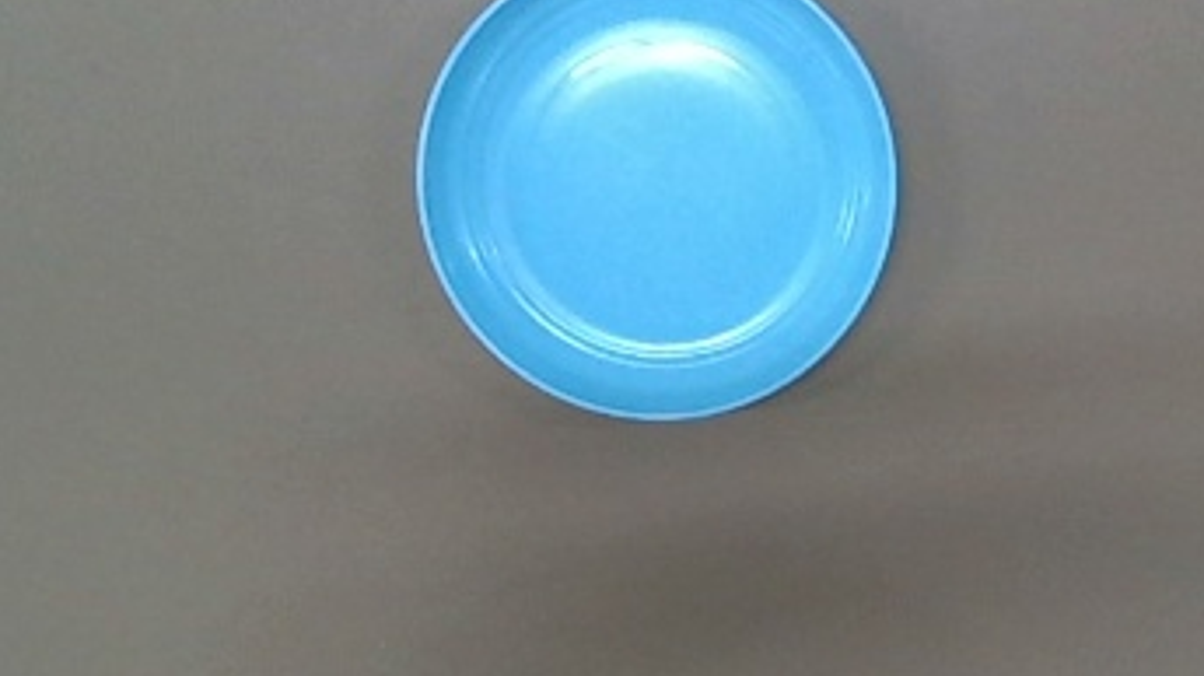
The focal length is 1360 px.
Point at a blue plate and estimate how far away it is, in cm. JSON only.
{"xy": [656, 141], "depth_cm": 57.6}
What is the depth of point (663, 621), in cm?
61.3
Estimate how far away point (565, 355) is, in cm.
57.9
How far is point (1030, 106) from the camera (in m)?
0.579
